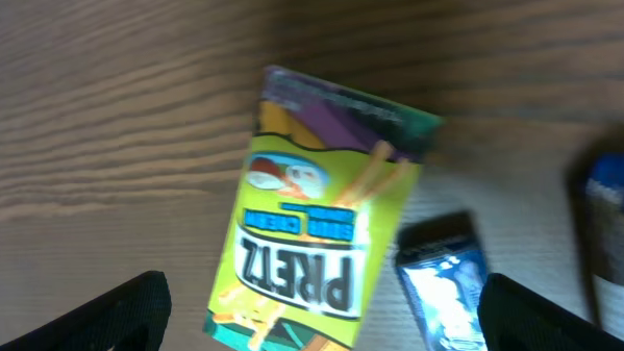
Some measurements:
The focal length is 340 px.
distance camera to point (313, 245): 15.5 cm
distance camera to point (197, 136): 20.3 cm
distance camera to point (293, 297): 16.6 cm
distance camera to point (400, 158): 13.9 cm
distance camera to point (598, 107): 13.7 cm
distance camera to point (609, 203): 12.4 cm
